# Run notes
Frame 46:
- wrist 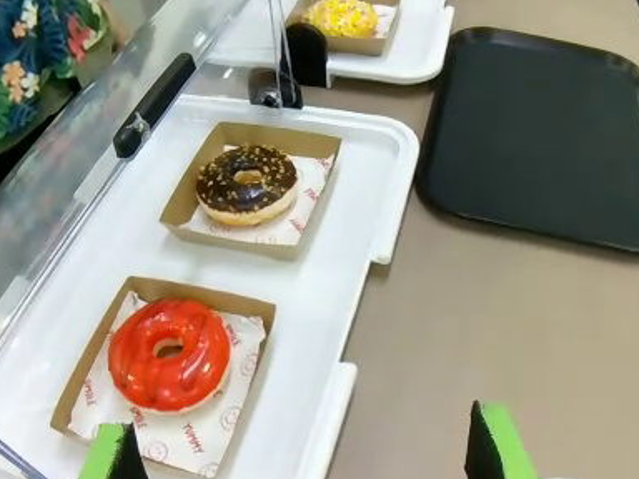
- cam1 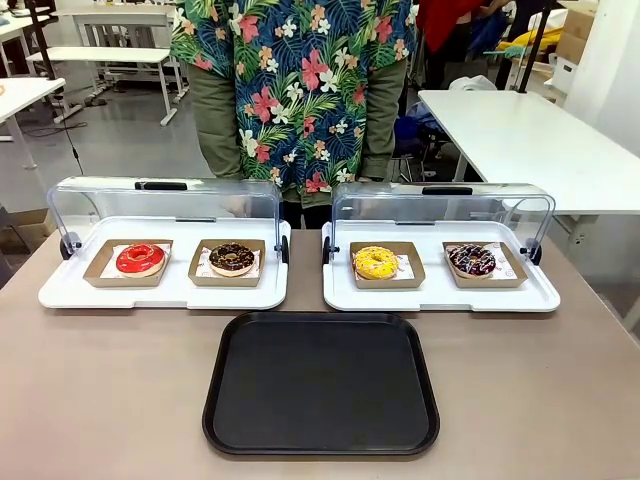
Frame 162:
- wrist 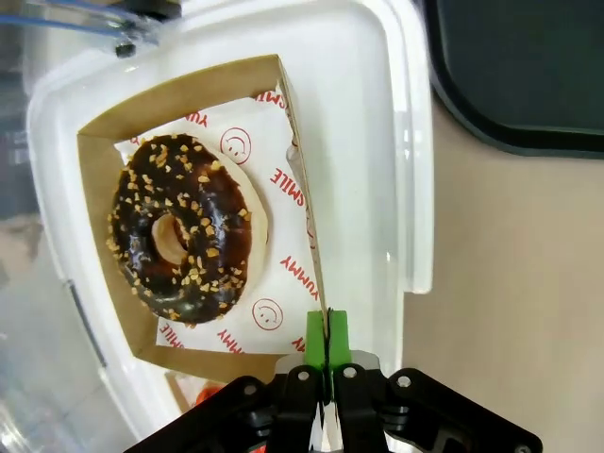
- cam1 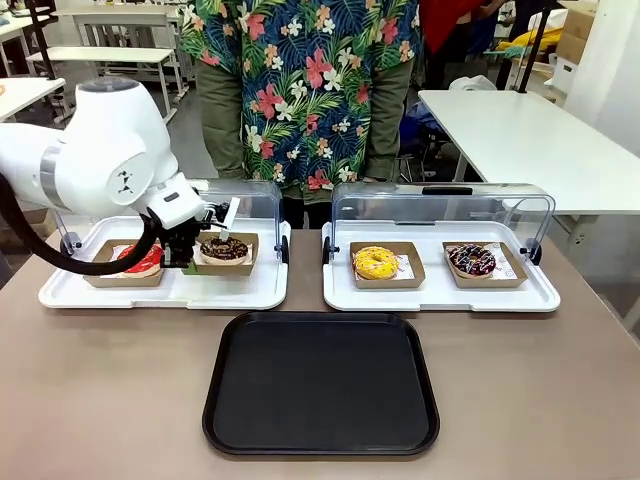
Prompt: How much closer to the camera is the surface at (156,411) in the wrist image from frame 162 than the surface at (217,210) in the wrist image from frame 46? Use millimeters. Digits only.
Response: 197

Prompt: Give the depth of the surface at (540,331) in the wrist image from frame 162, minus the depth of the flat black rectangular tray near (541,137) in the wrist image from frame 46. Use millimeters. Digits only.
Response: -417

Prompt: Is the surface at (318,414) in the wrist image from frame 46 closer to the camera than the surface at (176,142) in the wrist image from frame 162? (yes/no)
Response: No

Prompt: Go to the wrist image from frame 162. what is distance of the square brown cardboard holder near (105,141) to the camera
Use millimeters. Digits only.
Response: 178

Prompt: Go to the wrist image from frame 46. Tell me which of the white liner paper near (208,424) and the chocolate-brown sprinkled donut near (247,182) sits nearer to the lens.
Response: white liner paper

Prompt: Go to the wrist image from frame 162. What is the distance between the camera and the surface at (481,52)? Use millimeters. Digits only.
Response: 154

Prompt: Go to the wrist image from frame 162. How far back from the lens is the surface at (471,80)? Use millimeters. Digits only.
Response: 161

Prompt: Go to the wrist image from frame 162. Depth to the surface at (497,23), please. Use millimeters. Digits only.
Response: 145

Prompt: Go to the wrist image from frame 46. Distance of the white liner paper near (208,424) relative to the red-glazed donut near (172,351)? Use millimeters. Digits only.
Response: 62

